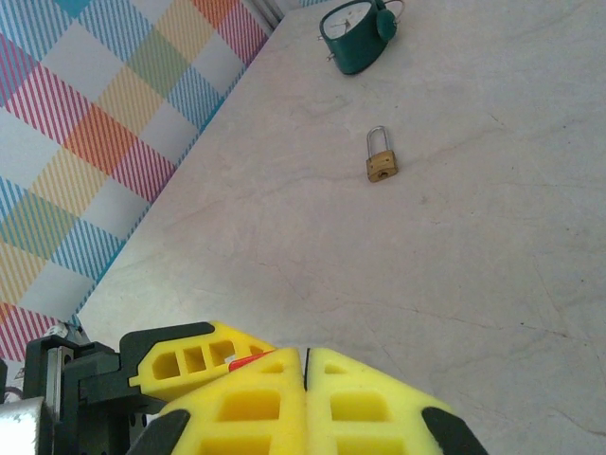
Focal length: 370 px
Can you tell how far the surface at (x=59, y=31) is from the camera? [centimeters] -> It's about 56.4 centimeters away.
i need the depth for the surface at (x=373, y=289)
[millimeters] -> That's 327 millimeters.
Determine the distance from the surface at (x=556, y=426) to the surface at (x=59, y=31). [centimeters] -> Best guess: 75.0 centimeters.
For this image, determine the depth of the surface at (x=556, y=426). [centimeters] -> The depth is 21.4 centimeters.
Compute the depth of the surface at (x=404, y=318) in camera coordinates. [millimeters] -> I'd say 297 millimeters.
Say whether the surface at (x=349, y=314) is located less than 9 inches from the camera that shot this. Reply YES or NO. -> NO.
